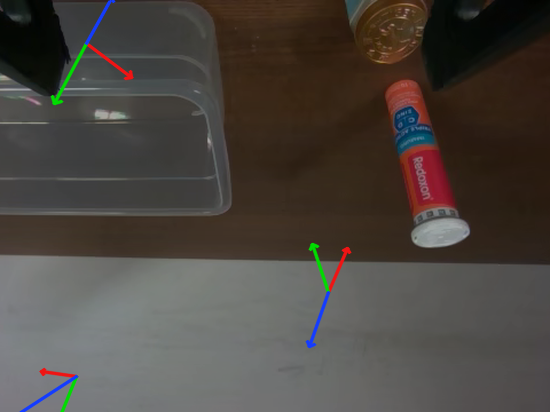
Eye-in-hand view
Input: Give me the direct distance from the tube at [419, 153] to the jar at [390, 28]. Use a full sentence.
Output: Measured in 3D, the distance from the tube at [419, 153] to the jar at [390, 28] is 9 centimeters.
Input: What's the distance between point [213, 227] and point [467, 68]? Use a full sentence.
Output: Measured in 3D, the distance from point [213, 227] to point [467, 68] is 47 centimeters.
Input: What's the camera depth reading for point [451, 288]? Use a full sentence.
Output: The distance between the lens and point [451, 288] is 62 centimeters.
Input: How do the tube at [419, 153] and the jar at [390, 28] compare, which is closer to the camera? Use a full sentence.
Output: Comparing how far the tube at [419, 153] and the jar at [390, 28] are from the camera, the nearer is the jar.
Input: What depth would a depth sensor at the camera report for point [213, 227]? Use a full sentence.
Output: The distance from the camera to point [213, 227] is 53 centimeters.
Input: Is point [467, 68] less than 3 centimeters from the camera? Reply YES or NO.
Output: NO
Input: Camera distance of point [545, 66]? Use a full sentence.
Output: In camera coordinates, point [545, 66] has a depth of 31 centimeters.
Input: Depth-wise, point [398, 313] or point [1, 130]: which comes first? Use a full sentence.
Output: The nearer to the camera, of point [398, 313] and point [1, 130], is point [1, 130].
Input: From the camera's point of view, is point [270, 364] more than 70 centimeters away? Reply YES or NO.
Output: NO
